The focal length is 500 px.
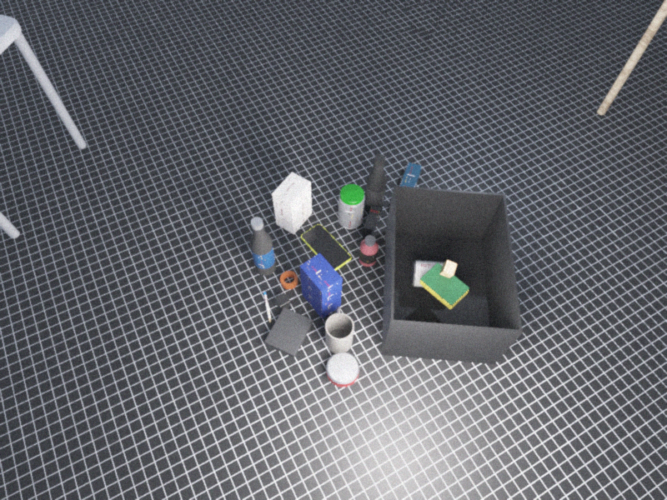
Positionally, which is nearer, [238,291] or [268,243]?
[268,243]

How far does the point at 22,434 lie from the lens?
3.999 ft

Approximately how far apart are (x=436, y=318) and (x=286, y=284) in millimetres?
430

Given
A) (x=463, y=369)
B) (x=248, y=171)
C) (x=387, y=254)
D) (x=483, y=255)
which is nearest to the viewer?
(x=463, y=369)

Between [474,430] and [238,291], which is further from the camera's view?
[238,291]

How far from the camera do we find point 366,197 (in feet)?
5.002

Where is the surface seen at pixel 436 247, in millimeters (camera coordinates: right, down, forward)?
(311, -9, 1513)

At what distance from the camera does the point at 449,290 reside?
4.329 feet

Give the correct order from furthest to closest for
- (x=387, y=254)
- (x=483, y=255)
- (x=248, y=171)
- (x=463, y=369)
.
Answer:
1. (x=248, y=171)
2. (x=483, y=255)
3. (x=387, y=254)
4. (x=463, y=369)

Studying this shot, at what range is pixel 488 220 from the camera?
1446mm

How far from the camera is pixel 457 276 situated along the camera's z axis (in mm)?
1462

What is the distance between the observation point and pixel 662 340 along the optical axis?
1.369 m

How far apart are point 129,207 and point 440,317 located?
1.009 m

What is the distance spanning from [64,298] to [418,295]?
998mm

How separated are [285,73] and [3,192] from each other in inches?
41.27

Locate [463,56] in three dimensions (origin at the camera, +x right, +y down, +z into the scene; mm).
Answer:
(517, -768, 1986)

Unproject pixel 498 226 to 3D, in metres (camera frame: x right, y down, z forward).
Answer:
(0.450, -0.065, 1.371)

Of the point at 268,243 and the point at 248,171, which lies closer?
the point at 268,243

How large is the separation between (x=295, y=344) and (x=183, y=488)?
1.394 feet

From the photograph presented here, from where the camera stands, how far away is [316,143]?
1.731m

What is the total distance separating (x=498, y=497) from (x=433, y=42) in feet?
5.454

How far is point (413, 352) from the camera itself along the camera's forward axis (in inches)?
51.15

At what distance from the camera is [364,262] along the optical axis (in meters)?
1.464
